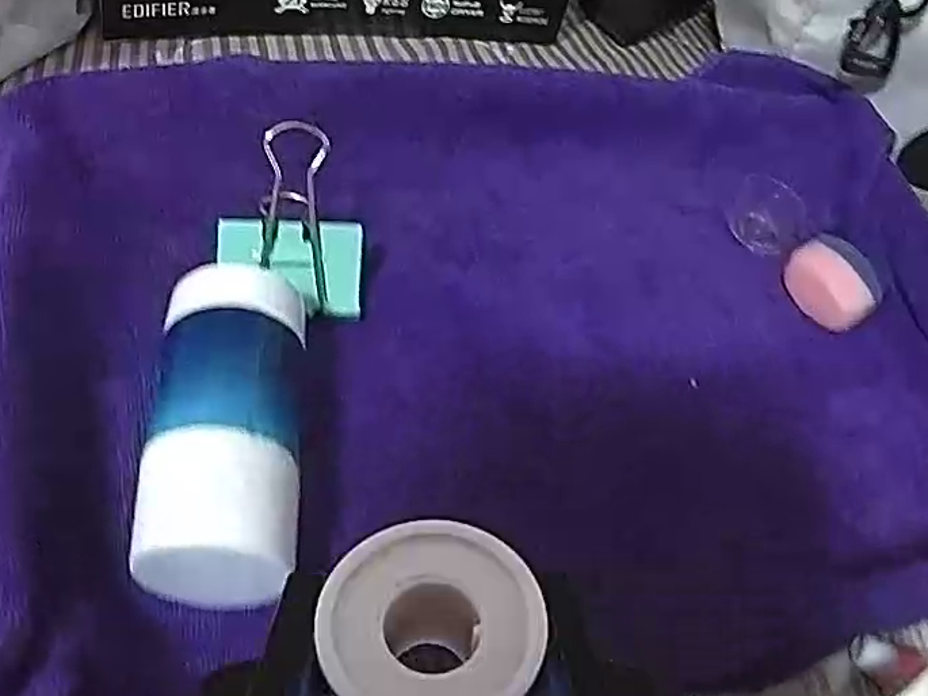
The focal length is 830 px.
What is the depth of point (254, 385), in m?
0.181
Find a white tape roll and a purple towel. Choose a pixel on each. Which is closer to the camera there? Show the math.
White tape roll: at (427, 622), depth ≈ 10.5 cm
Purple towel: at (571, 366), depth ≈ 24.5 cm
Compare the depths: 10.5 < 24.5
Closer to the camera: white tape roll
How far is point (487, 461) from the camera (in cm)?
22.0
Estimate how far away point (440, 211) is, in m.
0.274
